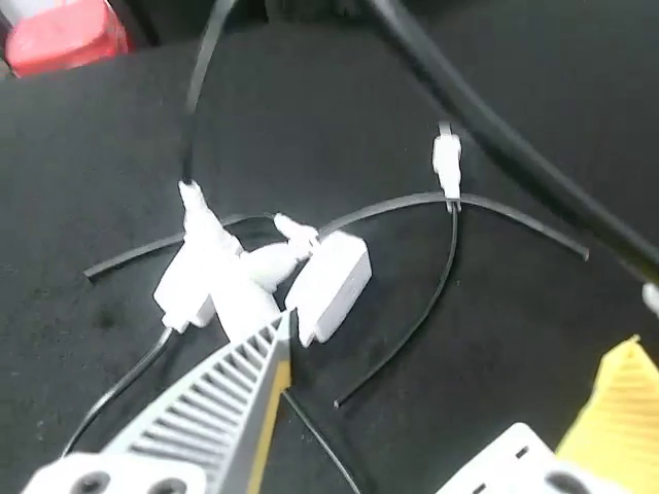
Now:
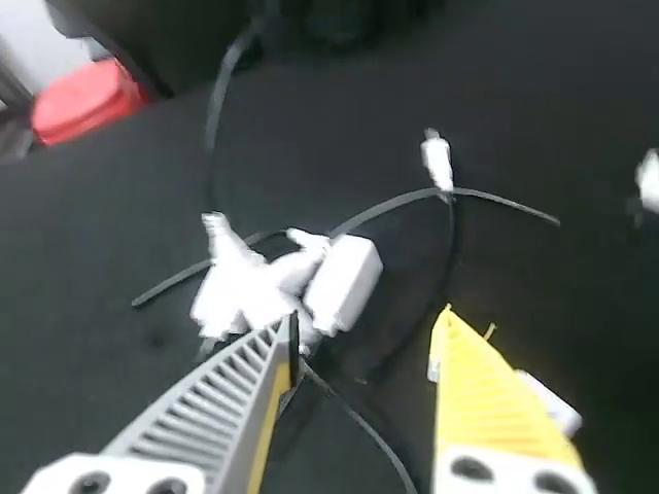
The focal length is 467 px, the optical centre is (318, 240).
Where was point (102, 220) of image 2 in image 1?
[62, 173]
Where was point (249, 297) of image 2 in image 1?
[221, 286]
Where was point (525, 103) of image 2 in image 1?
[548, 114]
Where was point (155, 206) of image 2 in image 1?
[125, 165]
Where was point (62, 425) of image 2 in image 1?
out of view
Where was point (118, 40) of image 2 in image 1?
out of view
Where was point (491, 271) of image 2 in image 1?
[491, 295]
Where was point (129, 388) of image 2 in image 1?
[65, 371]
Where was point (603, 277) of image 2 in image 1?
[614, 321]
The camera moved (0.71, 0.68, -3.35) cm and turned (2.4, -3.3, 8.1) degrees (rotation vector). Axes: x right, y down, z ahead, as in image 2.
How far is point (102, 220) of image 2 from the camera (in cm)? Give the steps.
Same point in image 1: (62, 173)
Lens distortion: small
Without the rotation = (62, 173) rotated by (-2.4, 3.3, -8.1) degrees = (91, 228)
Disparity in x = 91 − 102 = -11 px
Pixels from centre = 91 − 318 = -227 px
Depth = (focal length × move right − pixels from centre × move ahead) / disparity = (467 × 0.71 − (-227) × (-3.35)) / (-11) = (331.57 − 760.45) / (-11) = -428.88 / (-11) = 39.0 cm
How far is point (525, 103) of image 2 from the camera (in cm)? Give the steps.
Same point in image 1: (548, 114)
Lens distortion: small
Without the rotation = (548, 114) rotated by (-2.4, 3.3, -8.1) degrees = (560, 98)
Disparity in x = 560 − 525 = 35 px
Pixels from centre = 560 − 318 = 242 px
Depth = (focal length × move right − pixels from centre × move ahead) / disparity = (467 × 0.71 − 242 × (-3.35)) / 35 = (331.57 − (-810.7)) / 35 = 1142.27 / 35 = 32.6 cm
